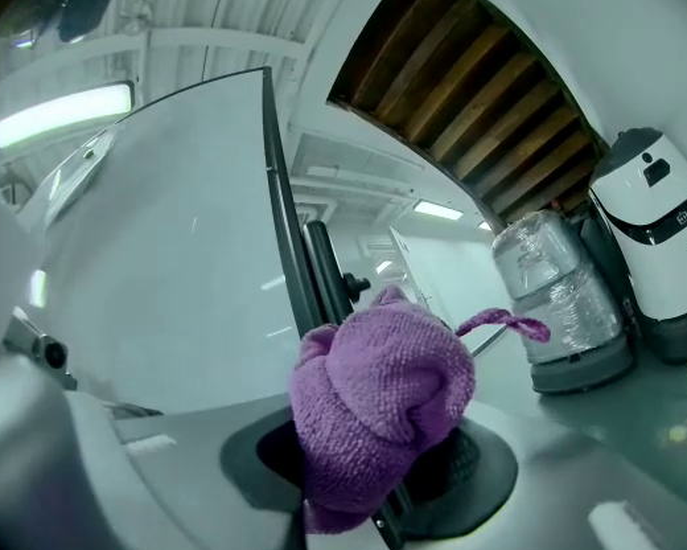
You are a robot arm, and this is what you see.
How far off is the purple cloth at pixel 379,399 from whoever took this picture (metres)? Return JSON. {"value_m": 0.046}
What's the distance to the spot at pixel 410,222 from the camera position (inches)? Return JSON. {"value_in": 121.4}
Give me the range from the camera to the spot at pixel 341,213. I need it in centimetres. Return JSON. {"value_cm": 243.1}
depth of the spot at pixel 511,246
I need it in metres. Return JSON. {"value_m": 0.929}
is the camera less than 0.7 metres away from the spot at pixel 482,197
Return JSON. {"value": false}
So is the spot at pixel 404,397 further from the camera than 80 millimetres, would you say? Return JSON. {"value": false}
